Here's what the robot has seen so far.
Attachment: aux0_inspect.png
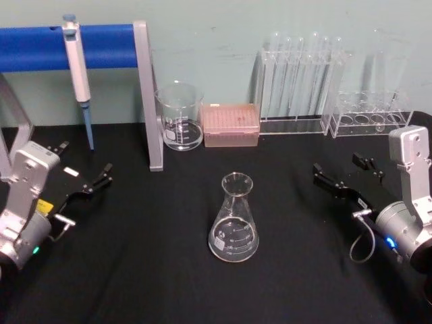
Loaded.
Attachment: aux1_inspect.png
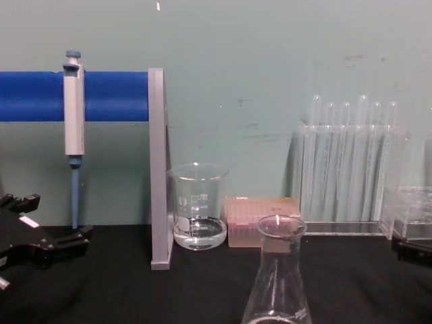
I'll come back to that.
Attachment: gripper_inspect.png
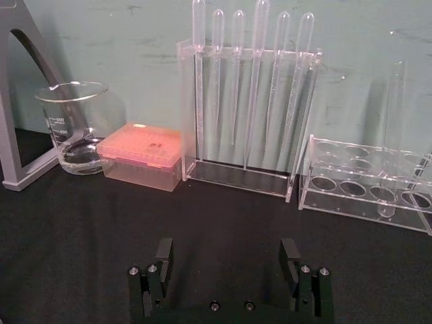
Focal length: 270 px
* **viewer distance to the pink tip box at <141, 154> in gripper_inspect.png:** 0.35 metres
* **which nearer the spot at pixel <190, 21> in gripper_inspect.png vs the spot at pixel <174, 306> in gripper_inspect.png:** The spot at pixel <174, 306> in gripper_inspect.png
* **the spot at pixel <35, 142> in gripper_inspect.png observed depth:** 0.47 metres
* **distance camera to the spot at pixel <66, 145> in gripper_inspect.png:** 0.37 metres
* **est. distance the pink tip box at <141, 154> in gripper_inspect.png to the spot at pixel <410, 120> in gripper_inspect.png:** 0.34 metres
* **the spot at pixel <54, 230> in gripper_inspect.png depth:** 0.30 metres
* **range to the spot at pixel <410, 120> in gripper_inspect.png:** 0.33 metres
